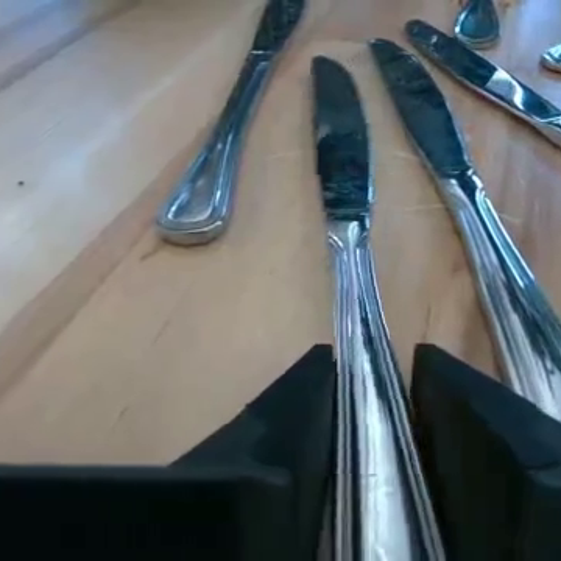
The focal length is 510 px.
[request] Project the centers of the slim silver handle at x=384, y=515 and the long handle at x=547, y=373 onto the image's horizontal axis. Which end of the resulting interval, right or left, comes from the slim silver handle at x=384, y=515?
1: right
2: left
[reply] 2
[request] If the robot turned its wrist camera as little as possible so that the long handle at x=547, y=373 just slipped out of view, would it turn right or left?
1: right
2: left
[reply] 2
